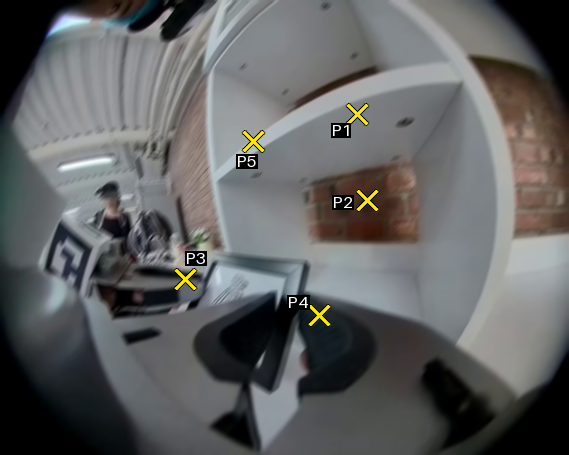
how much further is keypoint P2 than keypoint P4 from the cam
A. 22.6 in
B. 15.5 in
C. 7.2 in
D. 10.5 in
D
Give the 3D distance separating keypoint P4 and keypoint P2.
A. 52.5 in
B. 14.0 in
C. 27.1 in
B
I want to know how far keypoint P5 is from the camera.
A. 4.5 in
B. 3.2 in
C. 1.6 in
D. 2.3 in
A
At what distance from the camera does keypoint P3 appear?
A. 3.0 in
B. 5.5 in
B
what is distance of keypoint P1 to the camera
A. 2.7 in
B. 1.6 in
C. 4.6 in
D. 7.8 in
A
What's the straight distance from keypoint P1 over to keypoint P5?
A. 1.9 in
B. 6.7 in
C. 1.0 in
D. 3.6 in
D
